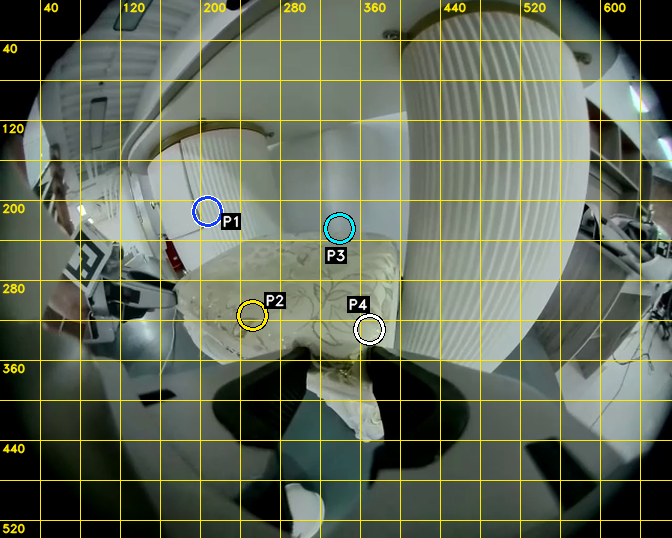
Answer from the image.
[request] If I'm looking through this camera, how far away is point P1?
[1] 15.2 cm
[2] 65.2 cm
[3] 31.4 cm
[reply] 3
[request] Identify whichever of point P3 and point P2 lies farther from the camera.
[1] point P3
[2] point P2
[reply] 1
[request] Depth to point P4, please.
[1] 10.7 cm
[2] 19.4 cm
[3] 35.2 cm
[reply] 1
